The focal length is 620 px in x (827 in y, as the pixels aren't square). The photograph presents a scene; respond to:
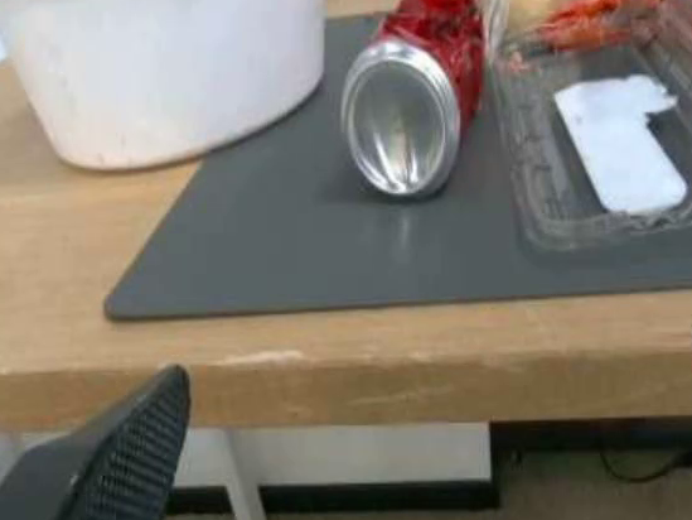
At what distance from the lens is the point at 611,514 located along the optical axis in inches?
41.28

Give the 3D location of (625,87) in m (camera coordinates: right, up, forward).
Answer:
(0.154, 0.071, 0.333)

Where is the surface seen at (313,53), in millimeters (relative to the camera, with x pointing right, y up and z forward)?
(-21, 103, 424)

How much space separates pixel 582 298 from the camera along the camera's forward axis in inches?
8.60

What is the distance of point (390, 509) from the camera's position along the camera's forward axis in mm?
1146

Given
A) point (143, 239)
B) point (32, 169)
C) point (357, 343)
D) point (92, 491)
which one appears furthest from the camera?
point (32, 169)

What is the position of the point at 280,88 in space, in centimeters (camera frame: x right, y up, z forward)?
(-4.0, 8.0, 39.9)

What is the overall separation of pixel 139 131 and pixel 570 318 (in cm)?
26.5

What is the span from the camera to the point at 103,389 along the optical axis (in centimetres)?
24.2

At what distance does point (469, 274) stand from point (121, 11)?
0.217m

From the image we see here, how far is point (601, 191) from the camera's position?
10.36 inches

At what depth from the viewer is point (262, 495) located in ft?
3.906

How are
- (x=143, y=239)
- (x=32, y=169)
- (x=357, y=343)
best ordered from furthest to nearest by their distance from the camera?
1. (x=32, y=169)
2. (x=143, y=239)
3. (x=357, y=343)

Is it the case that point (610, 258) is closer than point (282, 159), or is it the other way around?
point (610, 258)

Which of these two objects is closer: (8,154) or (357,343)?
(357,343)

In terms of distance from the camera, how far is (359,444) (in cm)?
113.7

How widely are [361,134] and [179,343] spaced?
0.109 meters

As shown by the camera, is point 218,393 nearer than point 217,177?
Yes

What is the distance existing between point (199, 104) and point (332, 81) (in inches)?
4.69

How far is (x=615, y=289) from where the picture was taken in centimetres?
21.7

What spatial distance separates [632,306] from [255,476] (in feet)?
3.448

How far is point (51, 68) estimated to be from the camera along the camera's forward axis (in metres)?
0.363

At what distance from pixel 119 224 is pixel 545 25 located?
28.3 cm
